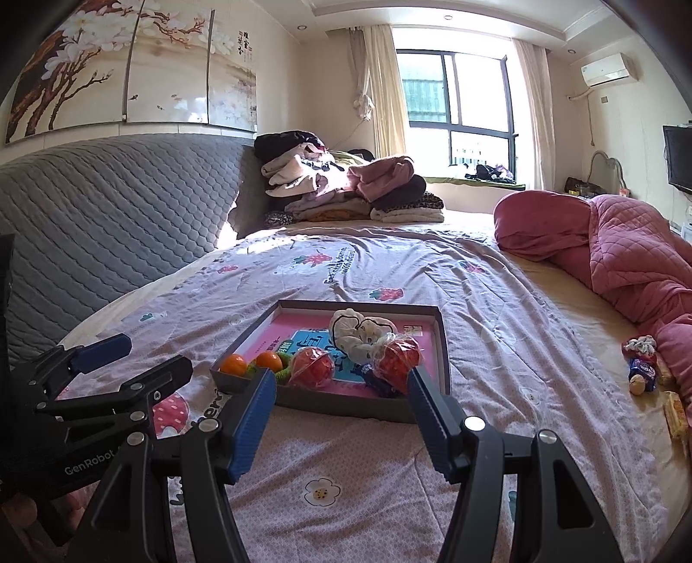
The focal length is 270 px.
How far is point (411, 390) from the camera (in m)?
0.108
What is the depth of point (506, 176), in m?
2.483
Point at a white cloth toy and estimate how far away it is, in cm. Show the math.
Location: (354, 333)
Edges: (341, 351), (370, 316)
Size in the image = √((370 − 341)² + (351 − 316)²) = 45 px
True size ≈ 6.4 cm
Distance from the camera = focal length × true size ÷ size in the image = 270 × 6.4 ÷ 45 = 38.4 cm
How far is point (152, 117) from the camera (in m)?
0.776
